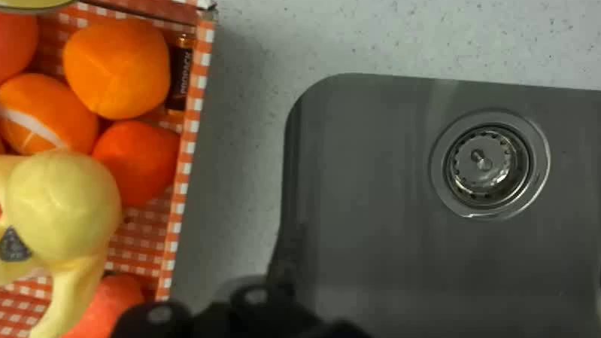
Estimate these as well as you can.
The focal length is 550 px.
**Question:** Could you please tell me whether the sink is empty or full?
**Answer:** Empty.

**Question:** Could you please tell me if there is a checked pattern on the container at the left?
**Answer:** Yes, the container has an orange and white checked pattern.

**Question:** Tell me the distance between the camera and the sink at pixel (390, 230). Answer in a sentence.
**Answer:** The sink at pixel (390, 230) lies at roughly 531mm from the camera.

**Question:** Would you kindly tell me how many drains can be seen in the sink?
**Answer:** There is one drain in the sink.

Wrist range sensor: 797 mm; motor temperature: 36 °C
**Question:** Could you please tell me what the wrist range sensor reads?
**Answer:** The wrist range sensor reads 797 mm.

